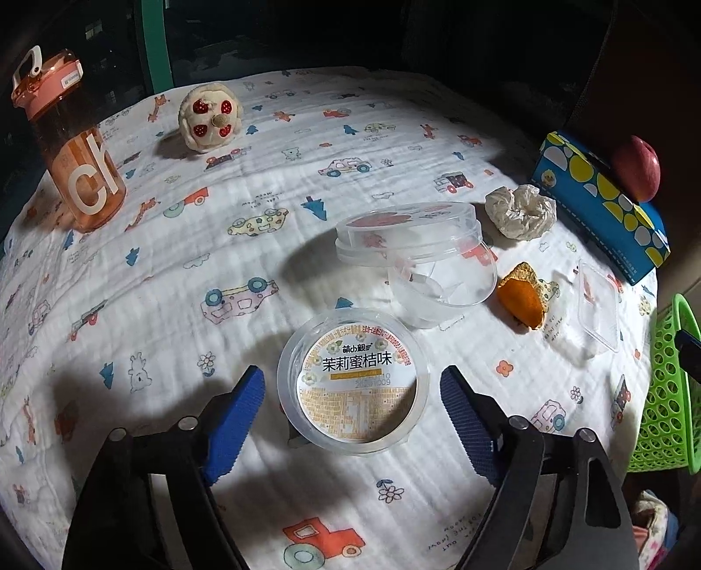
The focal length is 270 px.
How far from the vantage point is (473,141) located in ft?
1.073

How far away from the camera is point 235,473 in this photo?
0.379 feet

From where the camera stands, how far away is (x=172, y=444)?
2.27 inches

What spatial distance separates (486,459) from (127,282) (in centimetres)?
25.3

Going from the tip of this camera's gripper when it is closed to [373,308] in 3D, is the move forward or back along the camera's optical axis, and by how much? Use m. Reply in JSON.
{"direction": "forward", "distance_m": 0.045}

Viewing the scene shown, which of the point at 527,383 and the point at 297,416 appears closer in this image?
the point at 297,416

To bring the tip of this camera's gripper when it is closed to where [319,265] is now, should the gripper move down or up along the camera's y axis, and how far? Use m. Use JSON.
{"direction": "up", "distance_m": 0.058}

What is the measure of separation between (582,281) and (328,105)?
42.1 centimetres

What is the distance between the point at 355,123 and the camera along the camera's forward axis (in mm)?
313

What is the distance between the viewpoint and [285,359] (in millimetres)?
122

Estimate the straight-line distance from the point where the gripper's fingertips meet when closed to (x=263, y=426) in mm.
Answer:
60

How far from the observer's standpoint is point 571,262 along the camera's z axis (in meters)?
0.220

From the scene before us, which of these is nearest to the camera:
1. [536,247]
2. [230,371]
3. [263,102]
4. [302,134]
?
[230,371]

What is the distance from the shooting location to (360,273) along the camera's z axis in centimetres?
18.8

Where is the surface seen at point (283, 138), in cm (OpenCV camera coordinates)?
(-8.1, -19.4, 27.9)

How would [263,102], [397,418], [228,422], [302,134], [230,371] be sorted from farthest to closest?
1. [263,102]
2. [302,134]
3. [230,371]
4. [397,418]
5. [228,422]

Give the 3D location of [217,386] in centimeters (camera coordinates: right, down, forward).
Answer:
(-7.8, 5.2, 14.0)

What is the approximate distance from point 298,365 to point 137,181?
31.5 cm

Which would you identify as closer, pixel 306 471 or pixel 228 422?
pixel 228 422

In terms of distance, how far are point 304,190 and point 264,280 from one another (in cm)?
10.0

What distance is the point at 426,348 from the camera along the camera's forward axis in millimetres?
164

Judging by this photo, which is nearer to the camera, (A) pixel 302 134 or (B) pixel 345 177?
(B) pixel 345 177

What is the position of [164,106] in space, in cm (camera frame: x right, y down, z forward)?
(-30.8, -31.9, 28.1)

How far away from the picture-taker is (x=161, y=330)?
0.496 ft

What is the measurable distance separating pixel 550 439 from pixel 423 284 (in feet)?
0.459

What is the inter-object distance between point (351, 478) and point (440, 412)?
64 millimetres

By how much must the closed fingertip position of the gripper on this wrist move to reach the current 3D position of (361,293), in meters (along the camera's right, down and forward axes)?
(0.008, -0.038, 0.049)
